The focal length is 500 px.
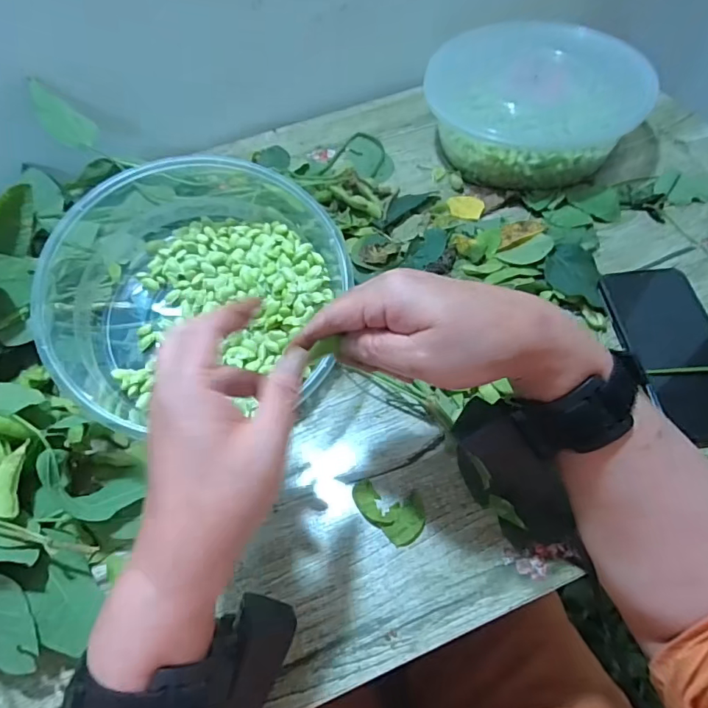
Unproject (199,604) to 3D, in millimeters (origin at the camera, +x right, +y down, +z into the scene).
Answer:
(-69, 111, 220)

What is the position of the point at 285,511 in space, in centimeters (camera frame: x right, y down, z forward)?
(-5.2, 11.9, 37.3)

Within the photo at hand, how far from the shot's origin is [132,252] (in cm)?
45.5

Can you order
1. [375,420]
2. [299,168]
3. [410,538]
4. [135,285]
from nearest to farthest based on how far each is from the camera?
[410,538], [375,420], [135,285], [299,168]

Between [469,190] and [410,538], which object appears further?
[469,190]

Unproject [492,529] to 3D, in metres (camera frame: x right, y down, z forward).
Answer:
(0.099, 0.125, 0.353)

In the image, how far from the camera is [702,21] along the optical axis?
2.900 ft

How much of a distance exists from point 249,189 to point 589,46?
0.379 m

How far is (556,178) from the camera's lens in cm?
52.2

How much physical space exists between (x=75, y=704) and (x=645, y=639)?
1.043 ft

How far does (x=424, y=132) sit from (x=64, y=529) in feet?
1.849

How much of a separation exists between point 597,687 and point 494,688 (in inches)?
3.93

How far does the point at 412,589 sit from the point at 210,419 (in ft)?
0.654

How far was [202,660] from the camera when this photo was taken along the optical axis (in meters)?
0.235

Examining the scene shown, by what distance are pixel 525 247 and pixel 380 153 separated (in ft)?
0.740

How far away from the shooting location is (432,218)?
512 millimetres

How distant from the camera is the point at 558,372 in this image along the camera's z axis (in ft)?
0.820

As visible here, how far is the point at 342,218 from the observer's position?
52.7cm

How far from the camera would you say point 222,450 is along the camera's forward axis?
8.91 inches

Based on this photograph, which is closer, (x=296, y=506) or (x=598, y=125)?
(x=296, y=506)

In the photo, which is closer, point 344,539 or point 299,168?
point 344,539

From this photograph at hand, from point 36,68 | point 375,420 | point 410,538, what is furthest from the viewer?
point 36,68

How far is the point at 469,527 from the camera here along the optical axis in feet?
1.165
